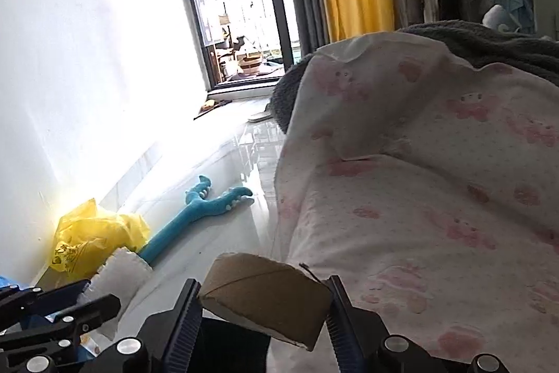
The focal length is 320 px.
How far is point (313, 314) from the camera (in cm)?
8.9
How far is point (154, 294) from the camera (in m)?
0.850
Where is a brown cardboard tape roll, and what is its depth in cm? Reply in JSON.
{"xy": [256, 292], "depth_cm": 8.8}
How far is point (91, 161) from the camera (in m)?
1.117
